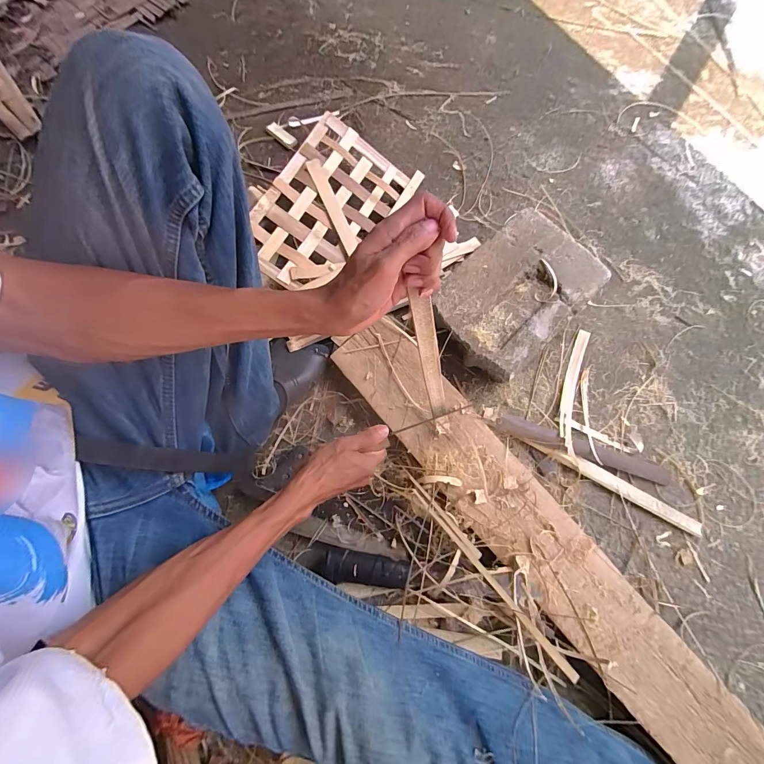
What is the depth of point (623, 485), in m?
0.597
